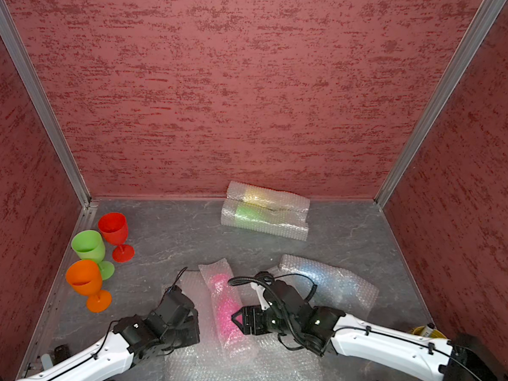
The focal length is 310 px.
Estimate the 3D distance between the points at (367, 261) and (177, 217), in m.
0.699
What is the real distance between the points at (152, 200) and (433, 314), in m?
1.050
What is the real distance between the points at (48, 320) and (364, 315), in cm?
93.8
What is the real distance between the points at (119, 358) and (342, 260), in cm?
80.2
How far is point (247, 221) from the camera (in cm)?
107.4
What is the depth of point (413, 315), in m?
0.944
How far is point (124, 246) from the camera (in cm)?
108.0
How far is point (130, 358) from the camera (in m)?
0.548
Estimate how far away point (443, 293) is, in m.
0.930
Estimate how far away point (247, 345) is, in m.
0.783
